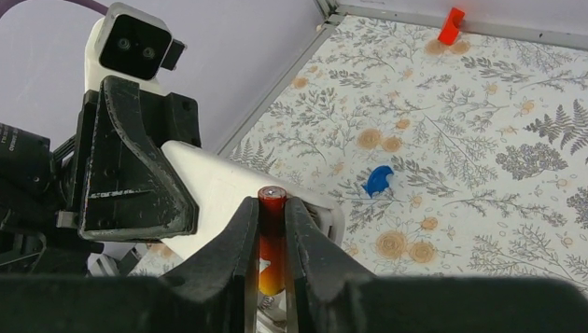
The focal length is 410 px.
What's the distance from my viewpoint to pixel (270, 76)?
[A] 182.7 cm
[B] 90.6 cm
B
Estimate the distance between the camera and pixel (54, 49).
[A] 61.0 cm
[B] 122.4 cm
[C] 30.4 cm
[D] 245.6 cm
A
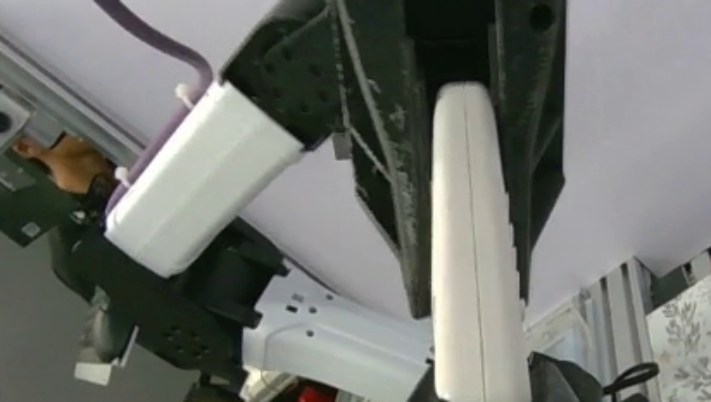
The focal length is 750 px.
What's the distance from my viewpoint to pixel (589, 16)?
[A] 67.9 cm
[B] 20.0 cm
[C] 36.8 cm
[D] 10.8 cm
A
Estimate the distance between the camera and pixel (59, 370).
[A] 233.6 cm
[B] 132.4 cm
A
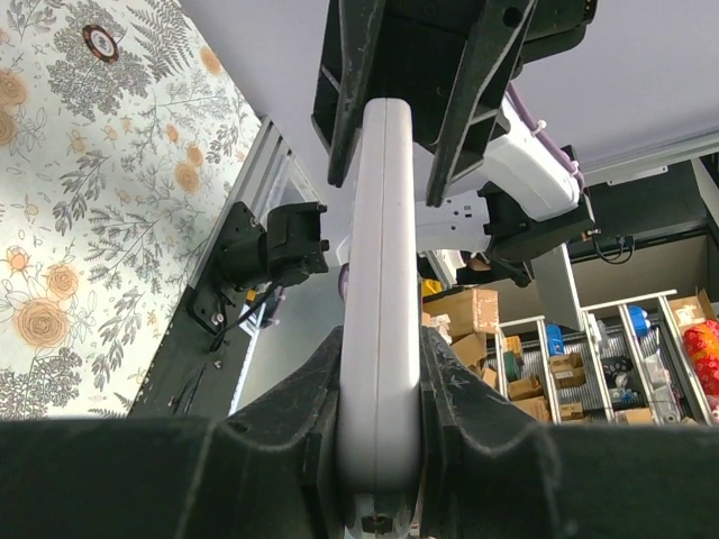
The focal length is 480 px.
What's the distance from my viewpoint to pixel (356, 222)?
[A] 12.4 cm
[B] 7.3 cm
A
Estimate the distance between the camera and pixel (620, 216).
[A] 49.1 cm
[B] 93.7 cm
B
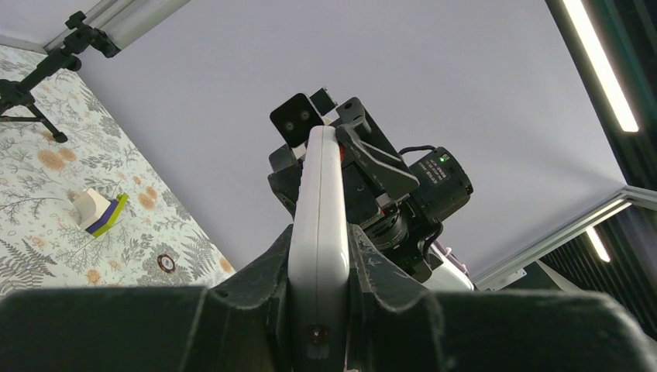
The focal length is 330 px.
What's the distance from my viewpoint to pixel (396, 269)?
[A] 2.4 cm
[B] 3.7 cm
[C] 9.2 cm
[D] 5.9 cm
C
Estimate the distance between the camera and pixel (259, 278).
[A] 4.5 cm
[B] 8.4 cm
[C] 29.2 cm
[D] 15.7 cm
B
